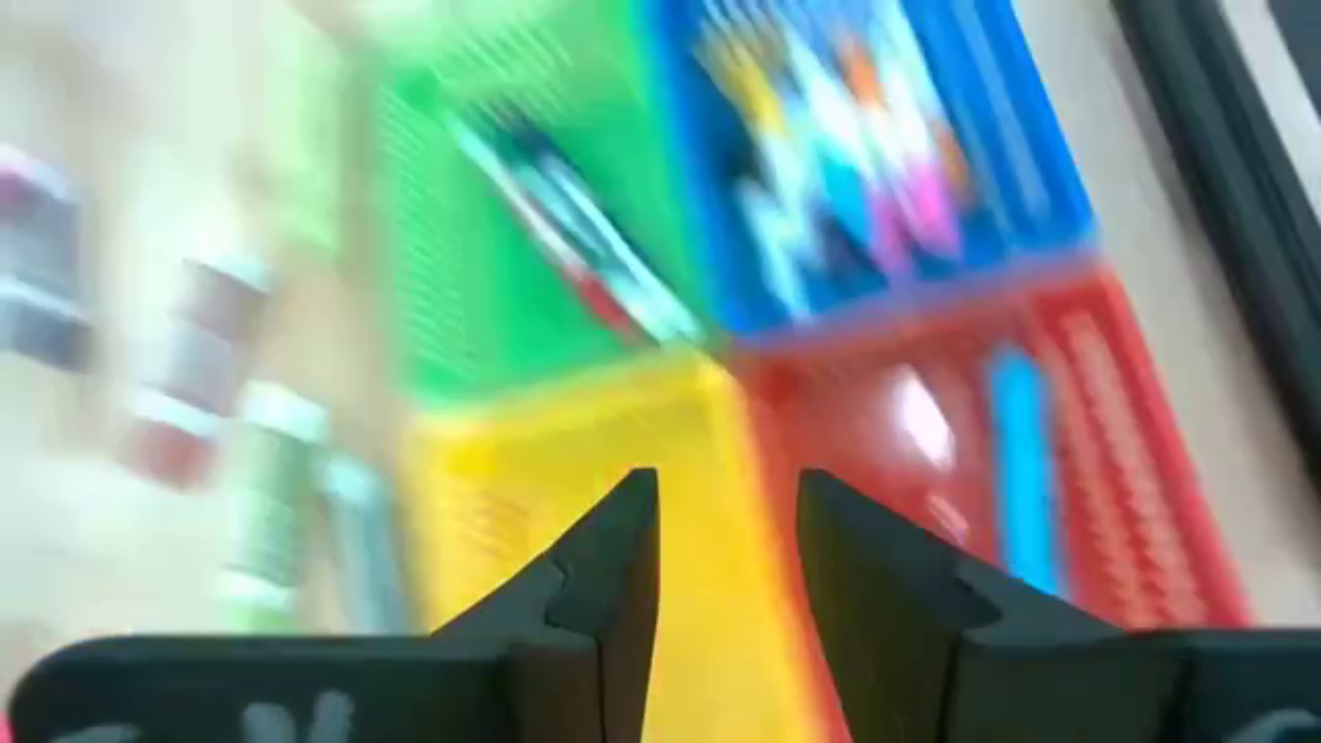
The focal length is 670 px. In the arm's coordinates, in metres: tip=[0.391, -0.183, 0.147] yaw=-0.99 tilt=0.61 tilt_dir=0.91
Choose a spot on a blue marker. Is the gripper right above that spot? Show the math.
Blue marker: at (1020, 389)
Spot straight below the gripper: (771, 505)
Error right in the picture ≈ 0.081 m
Error up in the picture ≈ 0.038 m
Picture right, in the arm's axes = (cos(yaw), sin(yaw)) = (cos(-0.99), sin(-0.99)) = (0.549, -0.836)
Picture up, in the arm's axes = (-sin(yaw), cos(yaw)) = (0.836, 0.549)
Move = error right · picture right + error up · picture up = 0.081 · (0.549, -0.836) + 0.038 · (0.836, 0.549) = (0.076, -0.047) m
New position = tip + move = (0.391, -0.183) + (0.076, -0.047) = (0.467, -0.230) m
Distance to move = √(0.076² + (-0.047)²) = 0.089 m
Lined up (within 0.02 m)? 0.089 ≥ 0.02, so no
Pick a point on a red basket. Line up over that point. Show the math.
Red basket: at (1148, 574)
Spot straight below the gripper: (771, 505)
Error right in the picture ≈ 0.104 m
Error up in the picture ≈ -0.020 m
Picture right, in the arm's axes = (cos(yaw), sin(yaw)) = (cos(-0.99), sin(-0.99)) = (0.549, -0.836)
Picture up, in the arm's axes = (-sin(yaw), cos(yaw)) = (0.836, 0.549)
Move = error right · picture right + error up · picture up = 0.104 · (0.549, -0.836) + (-0.020) · (0.836, 0.549) = (0.040, -0.098) m
New position = tip + move = (0.391, -0.183) + (0.040, -0.098) = (0.431, -0.281) m
Distance to move = √(0.040² + (-0.098)²) = 0.106 m
Lined up before the move (within 0.02 m)? 0.106 ≥ 0.02, so no
